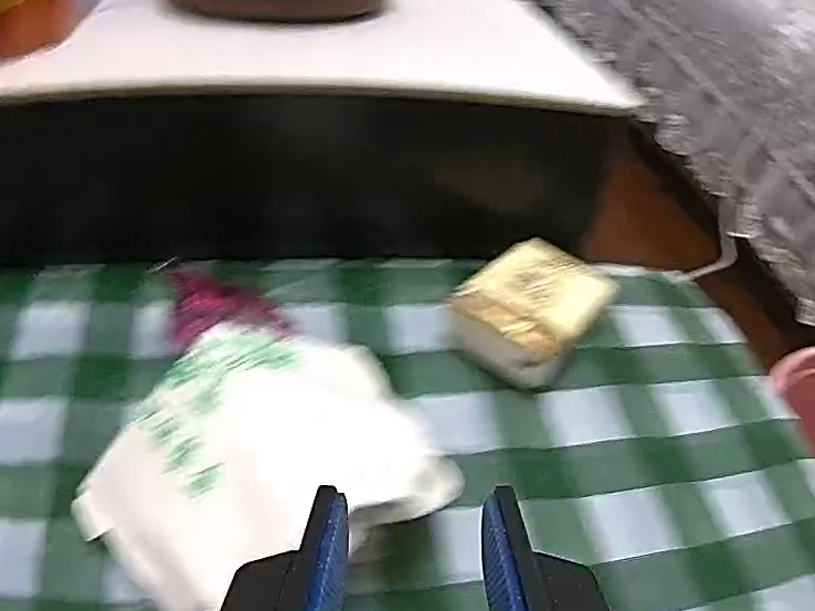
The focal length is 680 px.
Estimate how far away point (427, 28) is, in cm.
36.4
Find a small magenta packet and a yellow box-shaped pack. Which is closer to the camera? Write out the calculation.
Small magenta packet: pixel (224, 302), depth ≈ 26.4 cm
Yellow box-shaped pack: pixel (533, 307), depth ≈ 29.8 cm
Compare the depths: 26.4 < 29.8
Answer: small magenta packet
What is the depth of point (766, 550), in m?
0.246
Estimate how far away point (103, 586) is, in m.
0.200
